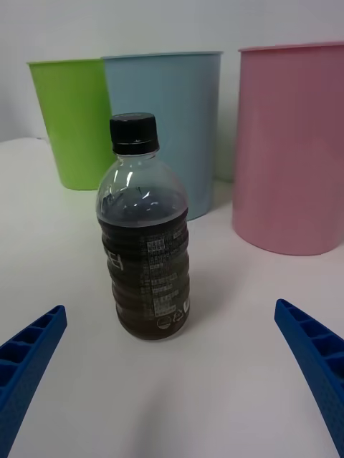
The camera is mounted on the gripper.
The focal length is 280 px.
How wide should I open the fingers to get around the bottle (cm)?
Looks like 6.2 cm.
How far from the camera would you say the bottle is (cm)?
Estimated at 19.1 cm.
